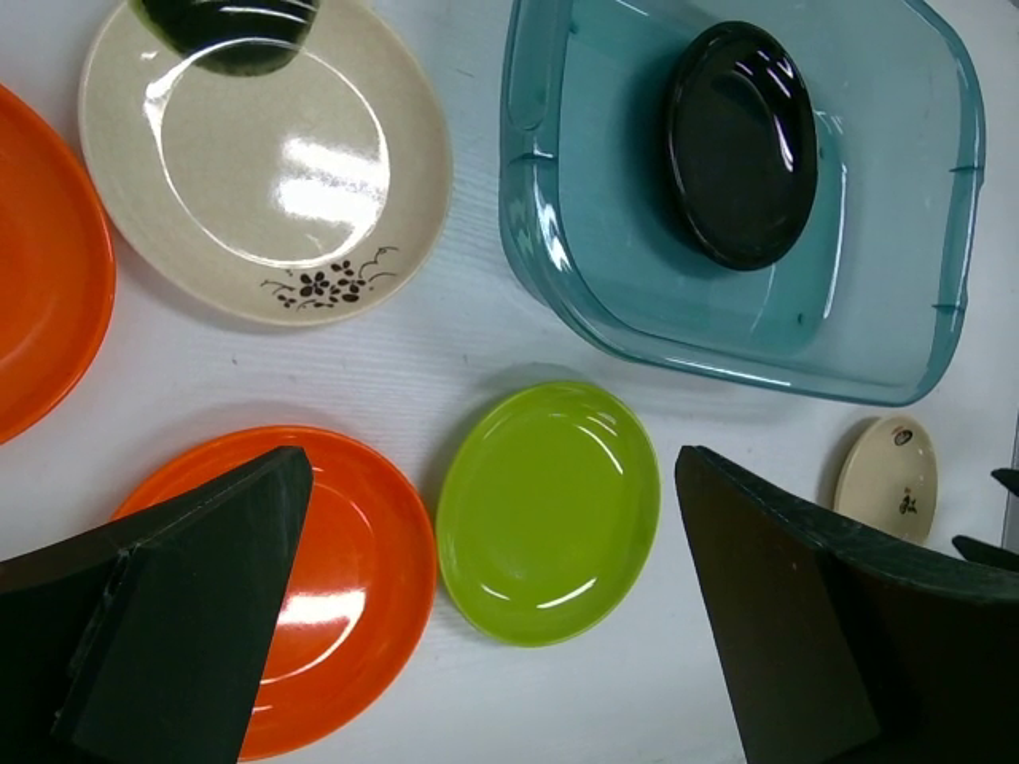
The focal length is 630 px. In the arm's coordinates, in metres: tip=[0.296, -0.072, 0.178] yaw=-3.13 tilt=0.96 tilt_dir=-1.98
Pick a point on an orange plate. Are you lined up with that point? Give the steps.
Orange plate: at (362, 580)
Where the gripper would land, going straight down: (323, 414)
Gap right in the image ≈ 0.016 m
Gap up in the image ≈ -0.084 m
Image right, in the arm's axes = (cos(yaw), sin(yaw)) = (cos(-3.13), sin(-3.13)) = (-1.000, -0.012)
Image up, in the arm's axes = (-sin(yaw), cos(yaw)) = (0.012, -1.000)
Move = gap right × image right + gap up × image up = 0.016 × (-1.000, -0.012) + (-0.084) × (0.012, -1.000) = (-0.017, 0.084) m
New position = tip + move = (0.296, -0.072) + (-0.017, 0.084) = (0.279, 0.012) m
Distance to move = √((-0.017)² + 0.084²) = 0.086 m
Lined up (within 0.02 m)? 0.086 ≥ 0.02, so no
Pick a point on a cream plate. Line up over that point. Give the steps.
Cream plate: at (271, 163)
Where the gripper would land, going straight down: (323, 414)
Gap right in the image ≈ -0.023 m
Gap up in the image ≈ 0.112 m
Image right, in the arm's axes = (cos(yaw), sin(yaw)) = (cos(-3.13), sin(-3.13)) = (-1.000, -0.012)
Image up, in the arm's axes = (-sin(yaw), cos(yaw)) = (0.012, -1.000)
Move = gap right × image right + gap up × image up = -0.023 × (-1.000, -0.012) + 0.112 × (0.012, -1.000) = (0.024, -0.112) m
New position = tip + move = (0.296, -0.072) + (0.024, -0.112) = (0.320, -0.184) m
Distance to move = √(0.024² + (-0.112)²) = 0.115 m
Lined up to begin with (within 0.02 m)? 0.115 ≥ 0.02, so no
